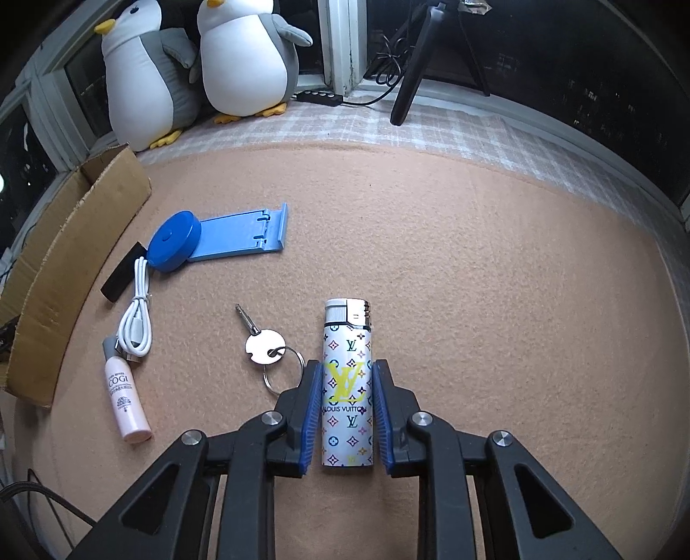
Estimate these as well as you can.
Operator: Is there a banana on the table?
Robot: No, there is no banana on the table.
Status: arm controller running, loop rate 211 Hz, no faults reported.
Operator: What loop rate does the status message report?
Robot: The reported loop rate is 211 Hz.
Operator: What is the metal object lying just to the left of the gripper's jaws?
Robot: It is a key on a metal ring.
Operator: So how far away from us is the blue round case at column 173, row 248 in this picture? Report lengths in cm.
Robot: The blue round case at column 173, row 248 sits about 15.3 centimeters away.
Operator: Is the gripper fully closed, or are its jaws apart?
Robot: The gripper is partly open, with its jaws apart on either side of a lighter.
